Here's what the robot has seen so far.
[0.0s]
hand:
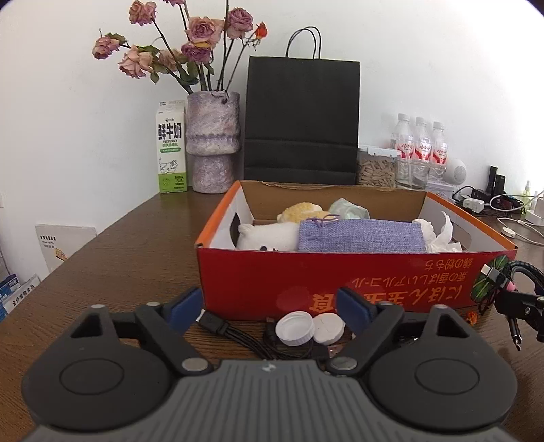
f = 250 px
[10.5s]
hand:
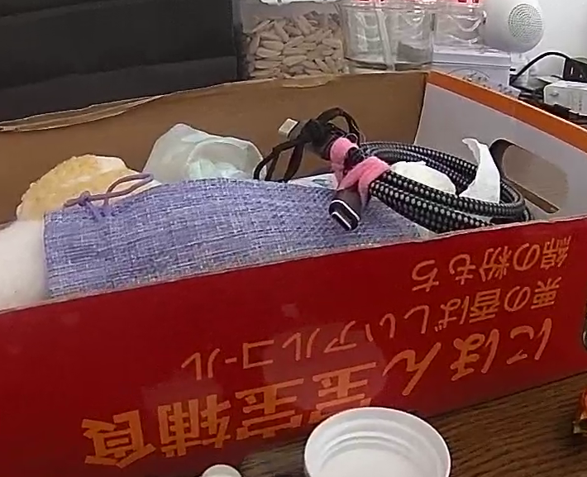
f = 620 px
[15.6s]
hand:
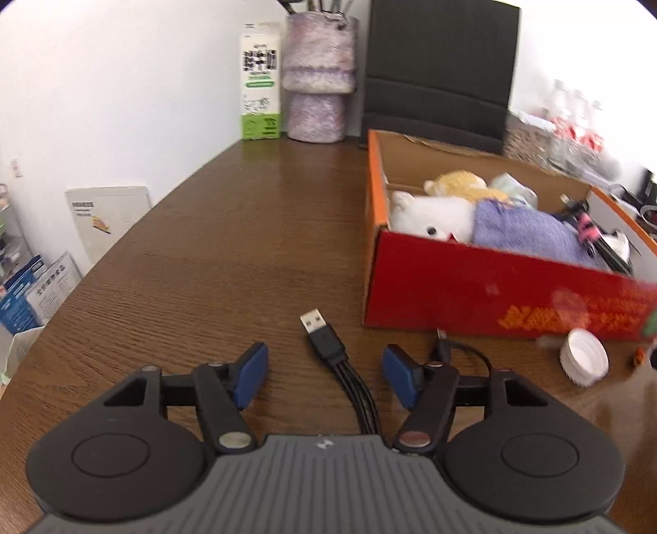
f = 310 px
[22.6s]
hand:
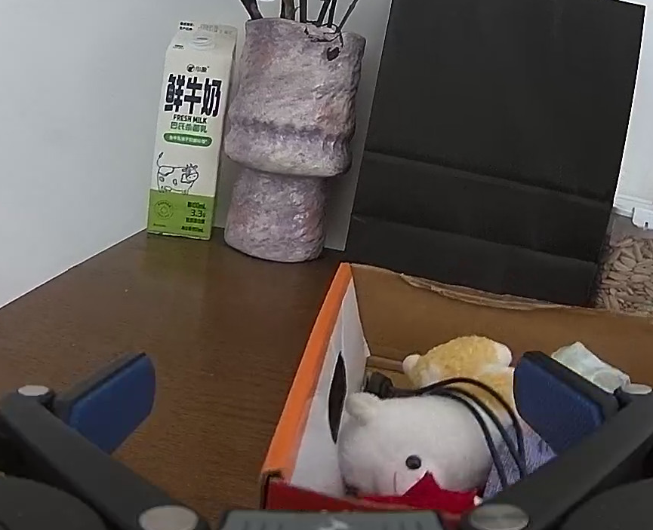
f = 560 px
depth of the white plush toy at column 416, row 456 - 23.8 centimetres.
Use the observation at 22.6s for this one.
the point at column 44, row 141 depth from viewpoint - 71.6 centimetres.
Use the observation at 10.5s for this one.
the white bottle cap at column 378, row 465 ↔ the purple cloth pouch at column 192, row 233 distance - 10.5 centimetres.
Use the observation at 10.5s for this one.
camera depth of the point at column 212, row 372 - 15.8 centimetres.
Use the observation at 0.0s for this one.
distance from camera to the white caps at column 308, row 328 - 18.4 centimetres.
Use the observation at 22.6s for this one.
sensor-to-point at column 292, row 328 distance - 44.3 centimetres.
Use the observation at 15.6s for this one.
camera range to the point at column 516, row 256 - 13.9 centimetres.
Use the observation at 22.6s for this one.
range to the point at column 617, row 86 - 47.6 centimetres.
